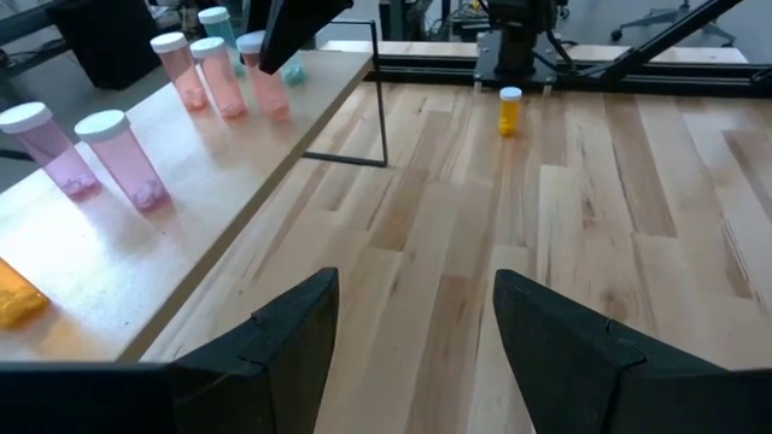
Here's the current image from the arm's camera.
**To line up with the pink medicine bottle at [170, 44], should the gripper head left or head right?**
left

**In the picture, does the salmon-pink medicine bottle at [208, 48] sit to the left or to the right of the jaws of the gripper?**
left

